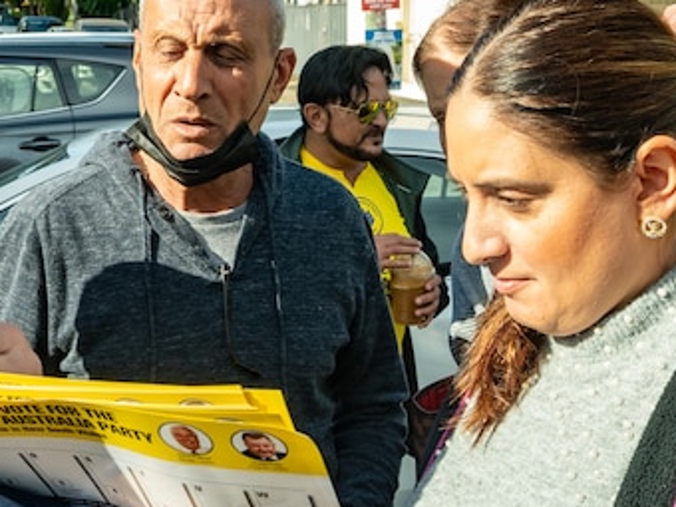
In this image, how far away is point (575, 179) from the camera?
5.20 feet

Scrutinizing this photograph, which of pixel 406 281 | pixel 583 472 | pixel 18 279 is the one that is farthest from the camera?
pixel 406 281

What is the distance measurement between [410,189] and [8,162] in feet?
14.8

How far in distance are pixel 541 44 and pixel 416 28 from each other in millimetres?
24036

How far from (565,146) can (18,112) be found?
7369 mm

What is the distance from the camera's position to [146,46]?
2504 mm

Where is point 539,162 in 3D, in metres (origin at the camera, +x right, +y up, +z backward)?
(0.25, 0.12, -1.59)

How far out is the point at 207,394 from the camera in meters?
1.14

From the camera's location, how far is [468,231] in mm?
1686

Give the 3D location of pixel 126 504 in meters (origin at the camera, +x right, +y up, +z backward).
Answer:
(-0.24, -0.28, -1.37)

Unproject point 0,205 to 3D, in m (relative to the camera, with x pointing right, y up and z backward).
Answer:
(-1.25, 0.18, -4.42)

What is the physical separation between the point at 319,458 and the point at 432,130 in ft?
13.7

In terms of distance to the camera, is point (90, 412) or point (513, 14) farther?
point (513, 14)

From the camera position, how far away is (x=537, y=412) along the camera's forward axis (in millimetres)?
1683

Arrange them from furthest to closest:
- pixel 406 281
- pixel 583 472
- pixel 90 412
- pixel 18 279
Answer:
pixel 406 281 > pixel 18 279 > pixel 583 472 > pixel 90 412

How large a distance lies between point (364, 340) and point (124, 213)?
564 millimetres

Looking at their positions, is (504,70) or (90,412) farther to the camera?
(504,70)

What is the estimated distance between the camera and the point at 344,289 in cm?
246

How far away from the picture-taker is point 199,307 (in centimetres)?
234

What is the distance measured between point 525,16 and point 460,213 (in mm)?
3270

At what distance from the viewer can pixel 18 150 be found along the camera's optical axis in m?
8.22

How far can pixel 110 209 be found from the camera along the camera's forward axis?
2.35 metres

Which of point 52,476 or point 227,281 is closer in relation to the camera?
point 52,476
